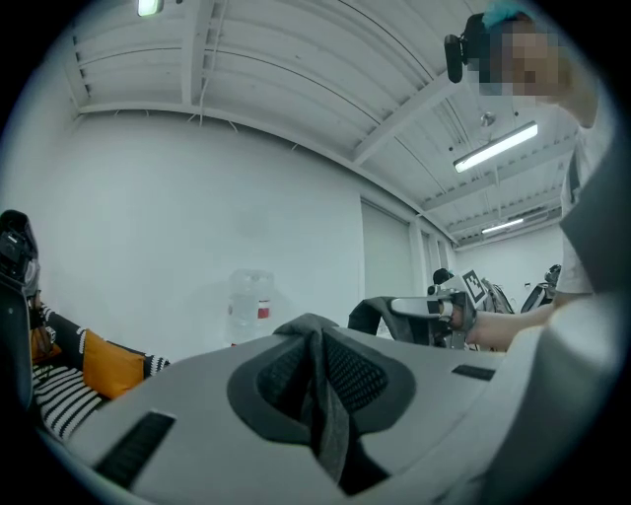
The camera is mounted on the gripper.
Question: The spot at pixel (306, 230) vs the spot at pixel (343, 201): is the first one farther from the camera? Reply YES or NO.
Answer: NO

Question: how far away is the spot at pixel (349, 191) from the camera in this shot
Answer: 1.76 metres.

Question: Which lies at a shorter distance from the camera: the spot at pixel (448, 258) or the spot at pixel (345, 223)?
Answer: The spot at pixel (345, 223) is nearer the lens.

Question: Work out how far the spot at pixel (367, 215) is from the camera's viewpoint.
Answer: The depth is 2.10 metres.

Question: Distance of the spot at pixel (302, 241) from the lens?
Answer: Close to 1.28 metres.

Question: How far does the spot at pixel (367, 215) sit from the spot at pixel (302, 241)?
Answer: They're about 1.30 metres apart.

